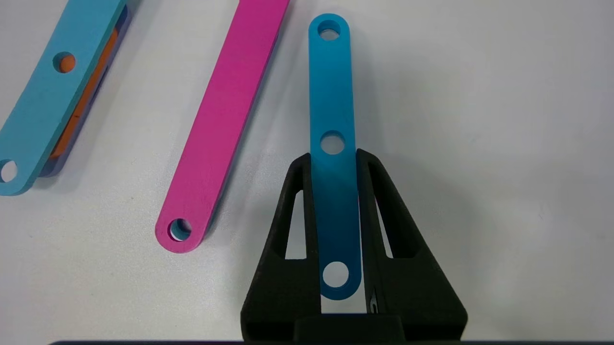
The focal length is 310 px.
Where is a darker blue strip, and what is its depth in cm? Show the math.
Location: (331, 96)
Edge pixels: (311, 158), (355, 155)
Apparent size = √((355 - 311)² + (158 - 155)²) = 44 px
Real size ≈ 1.8 cm
Depth = focal length × real size / apparent size = 310 × 1.8 / 44 = 12.7 cm
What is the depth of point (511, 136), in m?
0.14
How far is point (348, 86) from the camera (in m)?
0.13
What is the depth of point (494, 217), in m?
0.14
